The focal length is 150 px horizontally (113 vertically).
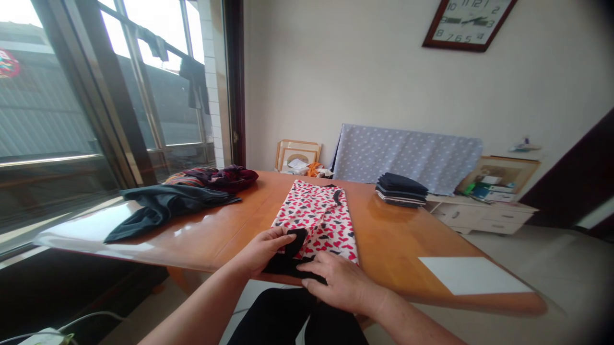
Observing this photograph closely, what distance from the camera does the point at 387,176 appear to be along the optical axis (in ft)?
2.616

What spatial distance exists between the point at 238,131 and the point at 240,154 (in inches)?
12.27

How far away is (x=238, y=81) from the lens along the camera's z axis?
1.253 m

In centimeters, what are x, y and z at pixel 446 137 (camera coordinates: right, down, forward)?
(127.5, -48.7, 141.3)

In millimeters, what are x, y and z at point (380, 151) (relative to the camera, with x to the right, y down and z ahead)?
(710, -333, 1499)

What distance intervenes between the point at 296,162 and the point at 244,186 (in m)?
0.993

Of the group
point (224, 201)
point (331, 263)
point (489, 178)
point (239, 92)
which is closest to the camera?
point (331, 263)

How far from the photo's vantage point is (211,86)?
129.4 centimetres

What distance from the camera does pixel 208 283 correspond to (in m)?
0.250

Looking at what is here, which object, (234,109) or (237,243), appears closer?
(237,243)

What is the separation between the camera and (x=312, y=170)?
1.543 meters

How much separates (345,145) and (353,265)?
130.5 centimetres

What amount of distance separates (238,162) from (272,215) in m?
1.322

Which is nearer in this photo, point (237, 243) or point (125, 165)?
point (237, 243)

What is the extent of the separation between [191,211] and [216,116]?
135.9 centimetres

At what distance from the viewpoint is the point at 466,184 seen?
1.745 metres

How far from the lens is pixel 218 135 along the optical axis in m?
1.487

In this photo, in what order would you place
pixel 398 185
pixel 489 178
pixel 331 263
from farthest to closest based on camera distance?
pixel 489 178, pixel 398 185, pixel 331 263

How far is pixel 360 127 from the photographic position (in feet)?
4.585

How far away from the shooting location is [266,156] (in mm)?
1821

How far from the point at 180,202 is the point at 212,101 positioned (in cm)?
139.5

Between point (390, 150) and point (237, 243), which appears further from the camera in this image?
point (390, 150)

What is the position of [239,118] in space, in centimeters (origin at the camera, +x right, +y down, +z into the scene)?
(-63.2, -71.2, 139.8)
